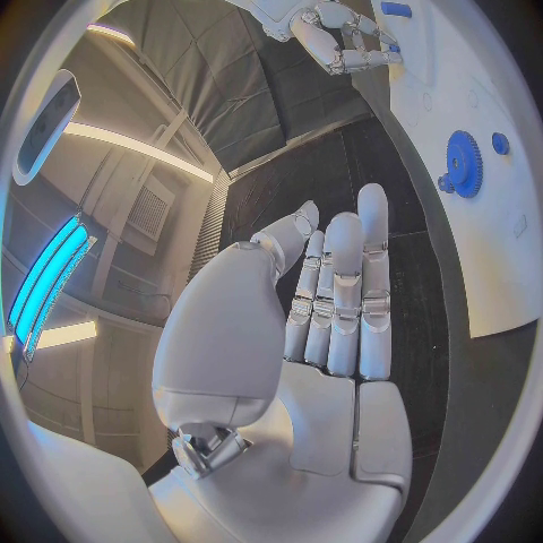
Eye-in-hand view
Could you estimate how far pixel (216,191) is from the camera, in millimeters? about 1582 millimeters
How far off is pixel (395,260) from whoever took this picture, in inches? about 22.5 inches
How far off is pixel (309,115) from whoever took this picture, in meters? about 0.815 meters
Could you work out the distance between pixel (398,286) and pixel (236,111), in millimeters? about 1248 millimeters
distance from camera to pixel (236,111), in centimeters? about 81.8 centimeters
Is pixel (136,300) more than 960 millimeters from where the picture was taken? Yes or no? yes
